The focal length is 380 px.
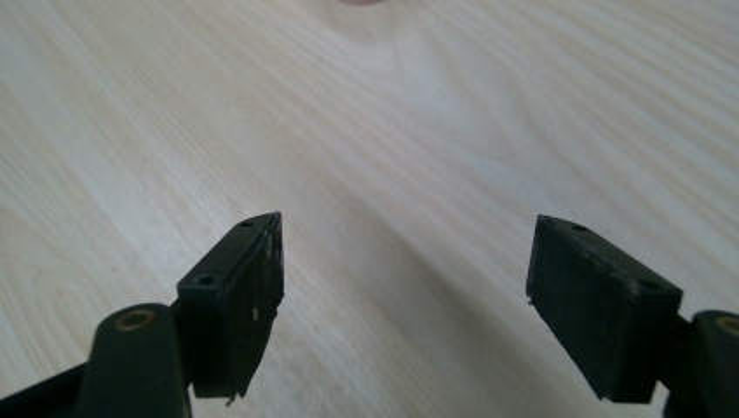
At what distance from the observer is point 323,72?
0.526 feet

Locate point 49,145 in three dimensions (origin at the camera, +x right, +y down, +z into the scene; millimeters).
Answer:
(-144, -29, 170)

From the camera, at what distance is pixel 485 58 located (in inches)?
6.01

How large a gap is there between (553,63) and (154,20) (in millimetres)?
179

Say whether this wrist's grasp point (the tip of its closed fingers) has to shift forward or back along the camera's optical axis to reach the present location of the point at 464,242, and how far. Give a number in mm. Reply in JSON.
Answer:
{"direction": "forward", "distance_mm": 27}

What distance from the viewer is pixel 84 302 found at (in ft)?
0.502

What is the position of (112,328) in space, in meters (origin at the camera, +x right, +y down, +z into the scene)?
(-0.042, 0.020, 0.061)

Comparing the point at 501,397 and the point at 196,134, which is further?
the point at 196,134

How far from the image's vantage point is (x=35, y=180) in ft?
0.547

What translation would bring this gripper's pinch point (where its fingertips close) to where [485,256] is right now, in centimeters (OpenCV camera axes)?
(3.3, 1.1, 2.5)

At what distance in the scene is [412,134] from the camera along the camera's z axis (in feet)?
0.492

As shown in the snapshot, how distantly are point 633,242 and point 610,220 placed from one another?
0.035ft

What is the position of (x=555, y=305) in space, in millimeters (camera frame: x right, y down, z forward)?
(41, 22, 84)

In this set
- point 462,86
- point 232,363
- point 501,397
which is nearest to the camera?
point 232,363

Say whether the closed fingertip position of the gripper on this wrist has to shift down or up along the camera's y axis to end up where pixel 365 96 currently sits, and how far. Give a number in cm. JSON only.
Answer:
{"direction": "up", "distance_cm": 5.3}

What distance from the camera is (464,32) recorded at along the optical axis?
0.156m

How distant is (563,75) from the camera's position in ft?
0.483

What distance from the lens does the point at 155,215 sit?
157 millimetres

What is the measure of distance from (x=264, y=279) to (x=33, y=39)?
198 mm

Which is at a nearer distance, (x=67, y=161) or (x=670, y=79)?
(x=670, y=79)

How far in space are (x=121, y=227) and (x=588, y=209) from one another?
7.25 inches

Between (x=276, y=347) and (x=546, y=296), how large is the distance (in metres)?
0.097

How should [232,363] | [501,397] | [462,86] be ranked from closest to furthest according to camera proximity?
[232,363] < [501,397] < [462,86]

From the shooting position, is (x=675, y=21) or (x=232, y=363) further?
(x=675, y=21)

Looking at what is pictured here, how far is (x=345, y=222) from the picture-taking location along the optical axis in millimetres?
146

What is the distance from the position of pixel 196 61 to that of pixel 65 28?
0.243 feet

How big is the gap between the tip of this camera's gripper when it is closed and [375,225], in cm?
3.3
